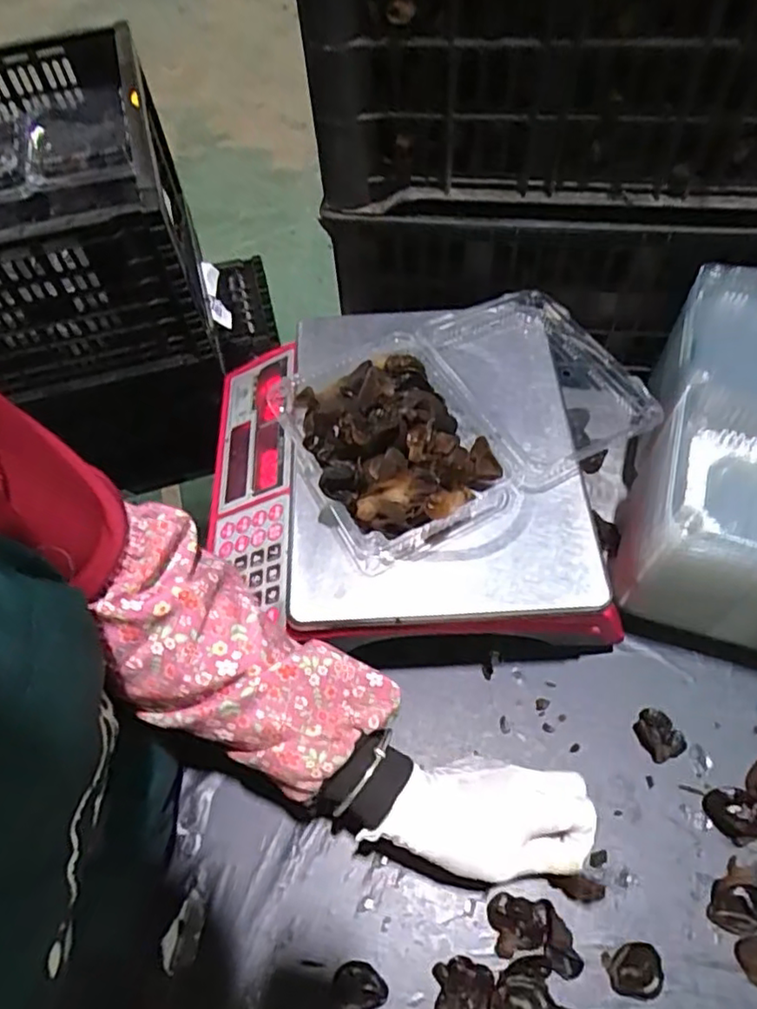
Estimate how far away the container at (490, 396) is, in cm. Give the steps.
Opposite edges: (302, 477), (592, 336)
True size ≈ 25.3 cm
Apparent size = √((592 - 302)² + (477 - 336)²) = 322 px
Focal length ≈ 630 px
Depth = focal length · true size / apparent size = 630 · 25.3 / 322 = 49.5 cm
